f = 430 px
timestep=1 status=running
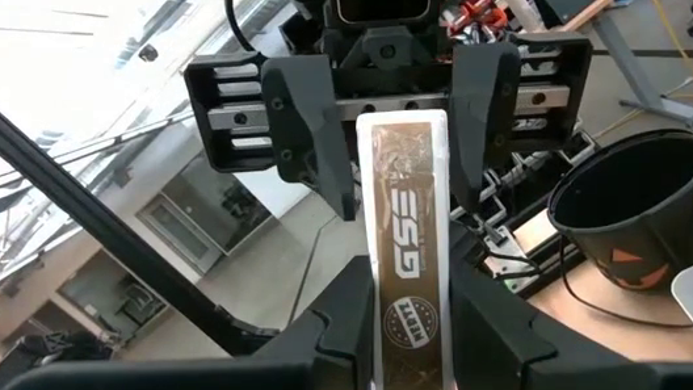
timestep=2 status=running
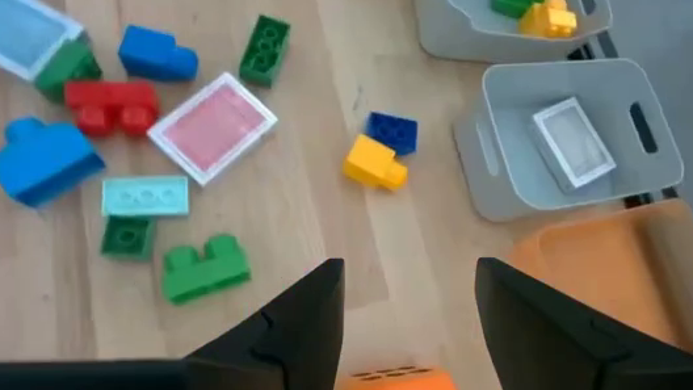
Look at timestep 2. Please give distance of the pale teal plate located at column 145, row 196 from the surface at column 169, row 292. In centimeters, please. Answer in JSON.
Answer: {"value_cm": 8.5}
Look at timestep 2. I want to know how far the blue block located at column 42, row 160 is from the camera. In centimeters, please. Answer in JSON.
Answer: {"value_cm": 32.6}
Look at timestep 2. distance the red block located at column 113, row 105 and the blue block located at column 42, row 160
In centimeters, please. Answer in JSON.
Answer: {"value_cm": 6.6}
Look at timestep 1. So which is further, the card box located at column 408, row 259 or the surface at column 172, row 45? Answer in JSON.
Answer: {"value": "surface at column 172, row 45"}
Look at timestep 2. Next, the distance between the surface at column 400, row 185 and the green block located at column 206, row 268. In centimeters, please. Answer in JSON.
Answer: {"value_cm": 18.1}
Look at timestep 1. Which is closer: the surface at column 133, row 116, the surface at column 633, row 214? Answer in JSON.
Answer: {"value": "surface at column 633, row 214"}
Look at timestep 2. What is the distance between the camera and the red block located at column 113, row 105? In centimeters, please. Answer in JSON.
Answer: {"value_cm": 35.3}
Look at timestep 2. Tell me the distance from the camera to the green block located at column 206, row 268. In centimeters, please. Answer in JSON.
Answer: {"value_cm": 32.6}
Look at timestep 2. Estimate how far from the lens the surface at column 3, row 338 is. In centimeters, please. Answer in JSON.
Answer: {"value_cm": 31.4}
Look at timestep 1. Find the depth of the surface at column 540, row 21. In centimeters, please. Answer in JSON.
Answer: {"value_cm": 212.4}
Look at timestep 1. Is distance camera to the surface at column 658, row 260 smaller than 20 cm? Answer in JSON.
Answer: {"value": false}
